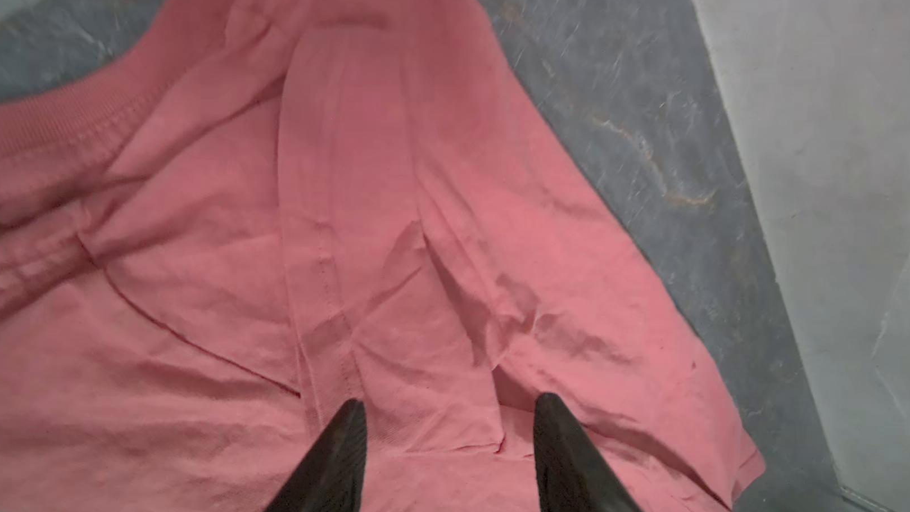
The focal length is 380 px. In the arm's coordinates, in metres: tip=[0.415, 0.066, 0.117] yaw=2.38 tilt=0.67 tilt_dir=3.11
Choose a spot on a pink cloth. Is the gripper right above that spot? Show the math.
Pink cloth: pixel (293, 217)
Spot straight below the gripper: (339, 313)
Error right in the image ≈ -0.020 m
Error up in the image ≈ 0.044 m
Image right, in the arm's axes = (cos(yaw), sin(yaw)) = (cos(2.38), sin(2.38)) = (-0.724, 0.690)
Image up, in the arm's axes = (-sin(yaw), cos(yaw)) = (-0.690, -0.724)
Move = error right * image right + error up * image up = -0.020 * (-0.724, 0.690) + 0.044 * (-0.690, -0.724) = (-0.016, -0.046) m
Target = tip + move = (0.415, 0.066) + (-0.016, -0.046) = (0.399, 0.020) m
Distance to move = sqrt((-0.016)^2 + (-0.046)^2) = 0.049 m
Lined up (within 0.02 m)? 0.049 >= 0.02, so no
